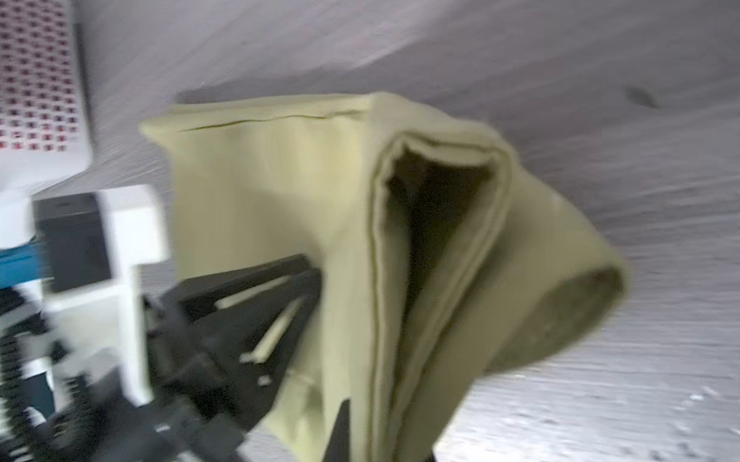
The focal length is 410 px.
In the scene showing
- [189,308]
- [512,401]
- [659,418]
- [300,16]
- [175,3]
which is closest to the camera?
[659,418]

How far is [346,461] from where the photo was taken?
7.6 cm

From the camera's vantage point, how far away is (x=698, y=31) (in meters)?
0.143

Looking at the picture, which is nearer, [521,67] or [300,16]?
[521,67]

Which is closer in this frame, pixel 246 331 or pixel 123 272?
pixel 123 272

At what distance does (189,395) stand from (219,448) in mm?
29

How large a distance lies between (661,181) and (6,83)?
1.795 feet

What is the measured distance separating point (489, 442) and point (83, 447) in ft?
0.641

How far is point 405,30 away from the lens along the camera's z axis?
0.717ft

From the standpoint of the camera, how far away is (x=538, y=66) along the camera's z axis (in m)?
0.179

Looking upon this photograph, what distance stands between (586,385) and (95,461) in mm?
228

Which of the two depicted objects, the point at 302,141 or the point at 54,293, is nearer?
the point at 54,293

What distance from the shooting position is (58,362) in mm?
193

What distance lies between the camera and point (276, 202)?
0.286 m

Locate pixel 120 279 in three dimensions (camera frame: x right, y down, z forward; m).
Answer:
(-0.109, 0.019, 0.185)

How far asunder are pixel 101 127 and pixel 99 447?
38.2 cm

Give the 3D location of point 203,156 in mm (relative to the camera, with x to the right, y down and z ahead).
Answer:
(-133, -57, 325)

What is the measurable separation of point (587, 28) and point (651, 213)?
7.8cm

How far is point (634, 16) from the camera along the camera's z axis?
15.4 cm

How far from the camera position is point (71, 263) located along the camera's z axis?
0.173 m

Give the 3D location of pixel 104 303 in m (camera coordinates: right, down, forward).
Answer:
(-0.115, 0.028, 0.185)

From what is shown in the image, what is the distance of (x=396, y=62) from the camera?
225 mm

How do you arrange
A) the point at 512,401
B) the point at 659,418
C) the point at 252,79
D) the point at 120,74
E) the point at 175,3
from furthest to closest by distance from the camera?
1. the point at 120,74
2. the point at 175,3
3. the point at 252,79
4. the point at 512,401
5. the point at 659,418
